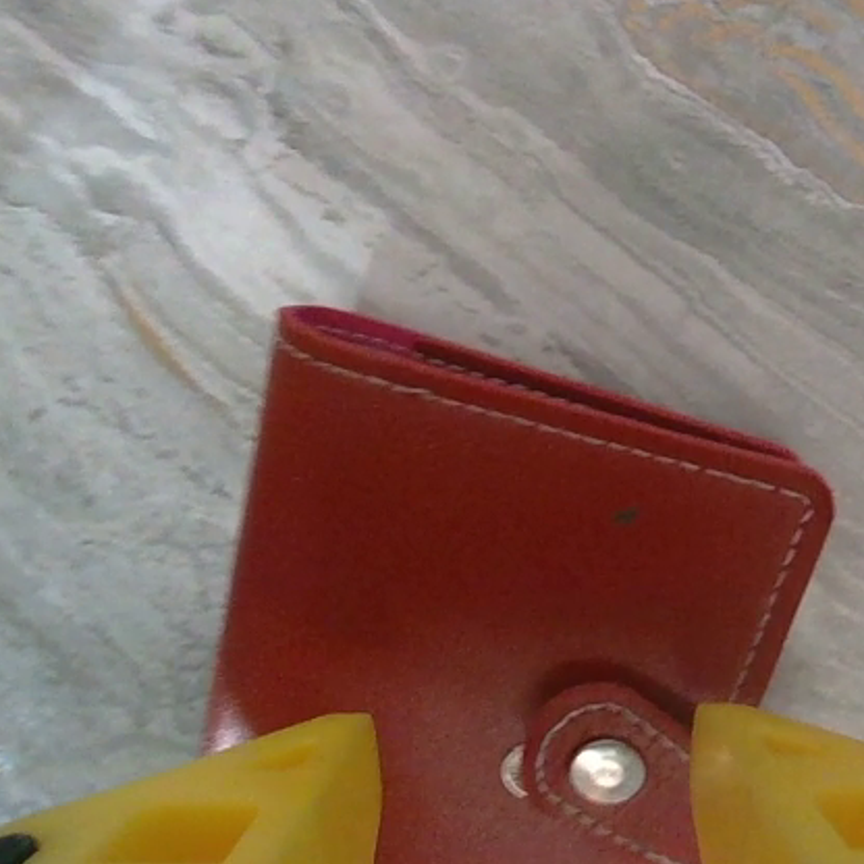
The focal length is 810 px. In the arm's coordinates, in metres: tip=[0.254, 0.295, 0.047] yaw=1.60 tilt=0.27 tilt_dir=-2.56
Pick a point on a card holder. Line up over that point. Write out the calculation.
Card holder: pixel (480, 545)
Going straight down, the gripper lands at: (546, 702)
Error right in the picture ~ -0.008 m
Error up in the picture ~ 0.020 m
Picture right, in the arm's axes = (cos(yaw), sin(yaw)) = (cos(1.60), sin(1.60)) = (-0.029, 1.000)
Picture up, in the arm's axes = (-sin(yaw), cos(yaw)) = (-1.000, -0.029)
Move = error right * picture right + error up * picture up = -0.008 * (-0.029, 1.000) + 0.020 * (-1.000, -0.029) = (-0.020, -0.009) m
New position = tip + move = (0.254, 0.295) + (-0.020, -0.009) = (0.234, 0.286) m
Distance to move = sqrt((-0.020)**2 + (-0.009)**2) = 0.022 m
Already lined up (within 0.02 m)? 0.022 >= 0.02, so no
